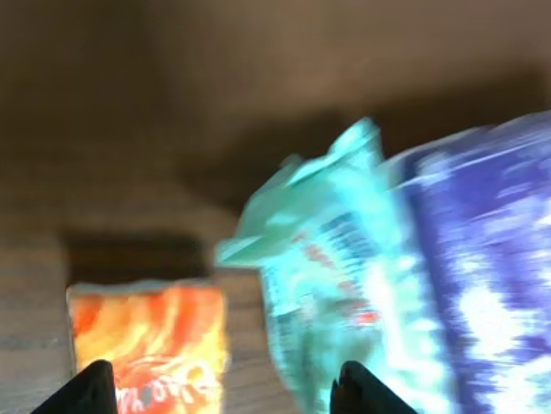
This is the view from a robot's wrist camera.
After swapping the positions of the orange packet @ column 149, row 323 and the pale green wipes pack @ column 325, row 240 in an editor, which side of the pale green wipes pack @ column 325, row 240 is the orange packet @ column 149, row 323 on, left or right?
=> right
Were the wrist camera rolled upside down about its lens axis, would the orange packet @ column 149, row 323 show up to the right or left of the pale green wipes pack @ column 325, row 240?
=> right
